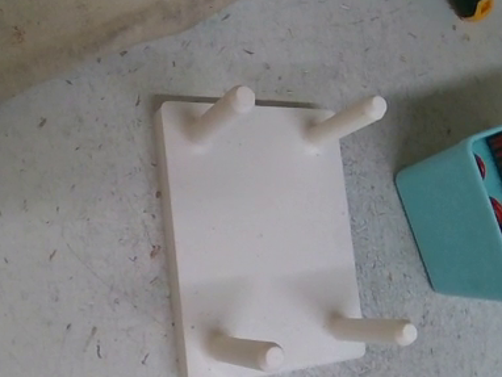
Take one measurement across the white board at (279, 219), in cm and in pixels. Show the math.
True span ≈ 16.2 cm
Endpoints: (263, 102), (300, 370)
Span in the image = sqrt((300 - 263)^2 + (370 - 102)^2) = 271 px
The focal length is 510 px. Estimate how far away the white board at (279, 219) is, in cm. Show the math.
Distance from the camera = focal length * true span / span in the image = 510 * 16.2 / 271 = 30.5 cm
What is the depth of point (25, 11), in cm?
25.6
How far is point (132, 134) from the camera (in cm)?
29.0
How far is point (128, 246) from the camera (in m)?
0.28
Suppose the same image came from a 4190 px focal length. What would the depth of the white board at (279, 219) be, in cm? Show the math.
Distance from the camera = focal length * true span / span in the image = 4190 * 16.2 / 271 = 250.5 cm
